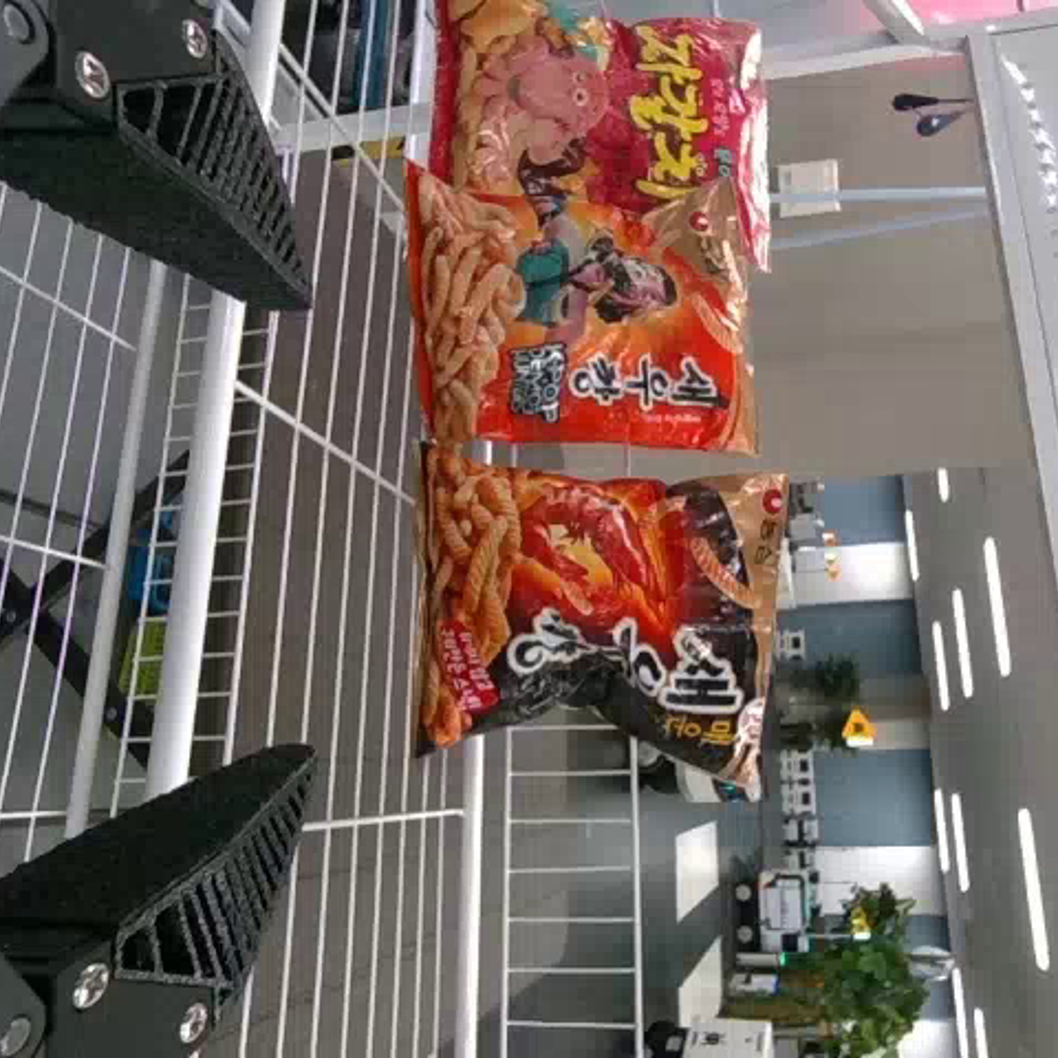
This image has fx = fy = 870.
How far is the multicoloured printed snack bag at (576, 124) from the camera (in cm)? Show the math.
Physical size ≈ 21.5 cm
Edges: (434, 108), (765, 146)
Apparent size = √((765 - 434)² + (146 - 108)²) = 333 px
Depth = focal length · physical size / apparent size = 870 · 21.5 / 333 = 56.2 cm
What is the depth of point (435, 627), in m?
0.46
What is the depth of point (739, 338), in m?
0.53
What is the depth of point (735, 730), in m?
0.46
